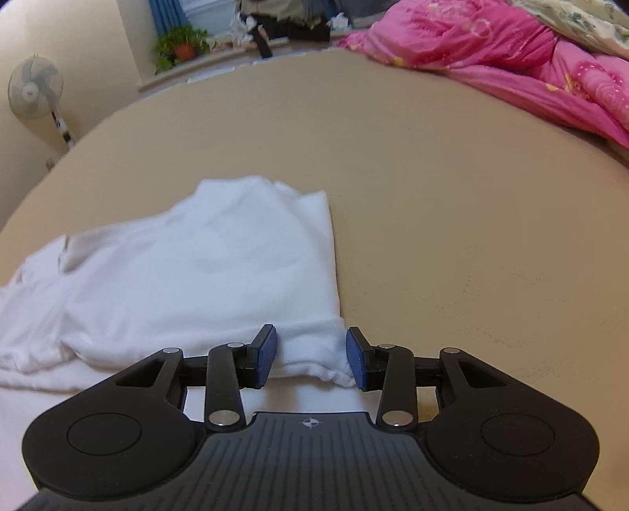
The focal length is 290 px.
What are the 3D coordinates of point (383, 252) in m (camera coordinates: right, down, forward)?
(0.051, -0.009, 0.225)

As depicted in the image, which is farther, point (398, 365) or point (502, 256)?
point (502, 256)

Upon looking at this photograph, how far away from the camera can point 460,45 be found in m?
0.512

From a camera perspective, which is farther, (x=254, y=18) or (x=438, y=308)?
(x=254, y=18)

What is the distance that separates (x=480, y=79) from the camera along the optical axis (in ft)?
1.669

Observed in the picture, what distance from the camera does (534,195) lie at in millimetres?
253

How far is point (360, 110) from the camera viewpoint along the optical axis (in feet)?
1.439

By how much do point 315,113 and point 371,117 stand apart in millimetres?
97

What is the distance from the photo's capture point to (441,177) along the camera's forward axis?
28.4 cm

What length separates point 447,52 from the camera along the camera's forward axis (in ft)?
1.799

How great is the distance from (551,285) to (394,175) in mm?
190

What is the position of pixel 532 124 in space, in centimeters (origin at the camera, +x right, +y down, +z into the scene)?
(39.9, -25.7, 39.2)

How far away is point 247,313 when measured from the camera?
0.504ft

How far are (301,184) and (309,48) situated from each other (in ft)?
5.235

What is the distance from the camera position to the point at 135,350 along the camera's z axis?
5.76 inches

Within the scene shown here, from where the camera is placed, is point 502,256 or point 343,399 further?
point 502,256

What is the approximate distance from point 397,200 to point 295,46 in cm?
166.0

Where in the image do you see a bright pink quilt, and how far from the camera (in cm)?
(491, 43), 46.4 cm
